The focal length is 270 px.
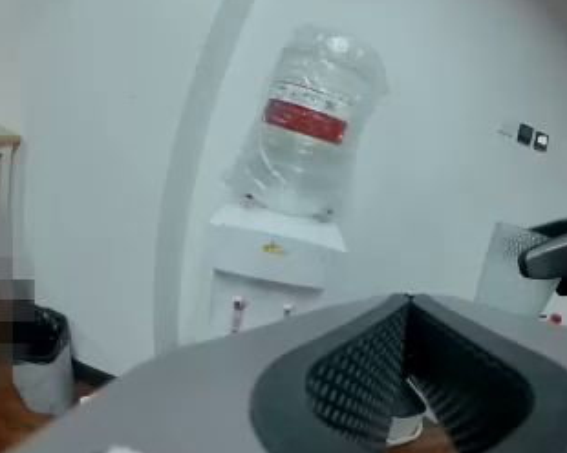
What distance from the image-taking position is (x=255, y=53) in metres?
0.907

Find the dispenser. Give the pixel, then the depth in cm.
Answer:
(264, 254), 63.0 cm

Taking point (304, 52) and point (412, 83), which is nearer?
point (304, 52)

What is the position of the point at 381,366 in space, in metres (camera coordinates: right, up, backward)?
(0.030, -0.050, -0.092)

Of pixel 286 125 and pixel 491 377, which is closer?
pixel 491 377

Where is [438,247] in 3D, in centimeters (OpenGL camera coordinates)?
(63.1, -11.4, -105.3)

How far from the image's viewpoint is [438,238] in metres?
1.043

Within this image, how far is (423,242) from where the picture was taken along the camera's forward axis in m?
1.051

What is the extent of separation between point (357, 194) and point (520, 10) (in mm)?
1254

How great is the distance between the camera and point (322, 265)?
632 mm

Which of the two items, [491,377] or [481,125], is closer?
[491,377]

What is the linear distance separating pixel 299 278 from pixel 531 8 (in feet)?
5.353

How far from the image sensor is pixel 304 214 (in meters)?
0.706

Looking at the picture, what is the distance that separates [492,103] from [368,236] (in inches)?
32.22

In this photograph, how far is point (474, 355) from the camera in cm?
6.6

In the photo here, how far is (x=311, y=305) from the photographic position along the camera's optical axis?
667 millimetres

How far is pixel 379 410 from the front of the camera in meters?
0.092

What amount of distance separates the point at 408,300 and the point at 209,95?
943 mm
